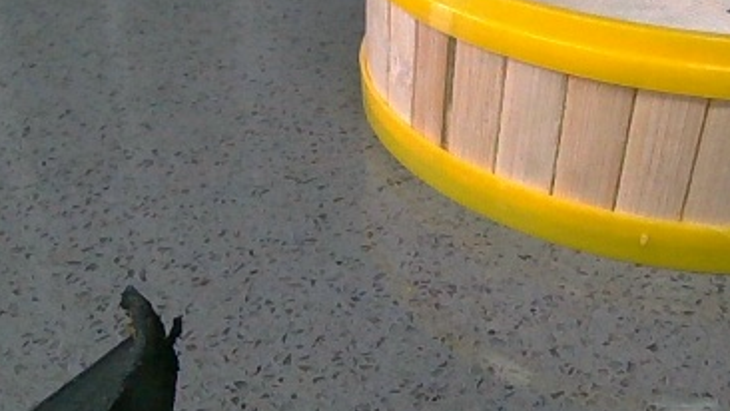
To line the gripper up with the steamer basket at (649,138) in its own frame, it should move 1.9 in to the right and 0.9 in down.
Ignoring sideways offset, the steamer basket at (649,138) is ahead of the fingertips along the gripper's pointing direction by 4.1 in.
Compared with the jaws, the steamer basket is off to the right.
